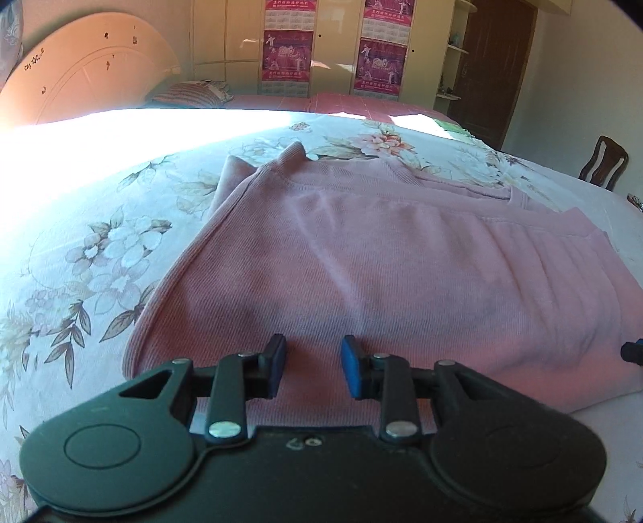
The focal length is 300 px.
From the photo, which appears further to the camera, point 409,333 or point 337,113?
point 337,113

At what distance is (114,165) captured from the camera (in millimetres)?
301

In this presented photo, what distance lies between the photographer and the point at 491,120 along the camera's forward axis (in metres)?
2.56

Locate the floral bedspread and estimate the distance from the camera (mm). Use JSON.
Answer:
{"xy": [101, 250], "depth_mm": 202}

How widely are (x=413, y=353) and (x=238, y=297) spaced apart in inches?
4.05

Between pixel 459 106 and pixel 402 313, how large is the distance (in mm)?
3247

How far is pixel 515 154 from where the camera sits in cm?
266.7

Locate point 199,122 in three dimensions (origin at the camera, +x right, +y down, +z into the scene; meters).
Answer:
(-0.181, -0.238, 0.402)

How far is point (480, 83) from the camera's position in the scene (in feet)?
7.48

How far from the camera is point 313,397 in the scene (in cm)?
13.9

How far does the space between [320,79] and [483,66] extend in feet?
5.79

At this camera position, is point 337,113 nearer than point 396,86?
Yes

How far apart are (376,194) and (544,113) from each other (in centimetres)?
330.9

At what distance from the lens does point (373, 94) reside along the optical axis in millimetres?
2122

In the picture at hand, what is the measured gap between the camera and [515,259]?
0.21 metres

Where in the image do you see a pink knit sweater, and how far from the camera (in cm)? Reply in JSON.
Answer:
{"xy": [382, 258], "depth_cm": 19.4}

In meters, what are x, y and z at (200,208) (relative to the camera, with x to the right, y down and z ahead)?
(-0.101, -0.058, 0.249)

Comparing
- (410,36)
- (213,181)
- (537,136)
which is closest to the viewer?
(213,181)

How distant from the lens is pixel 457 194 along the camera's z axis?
29.0 centimetres
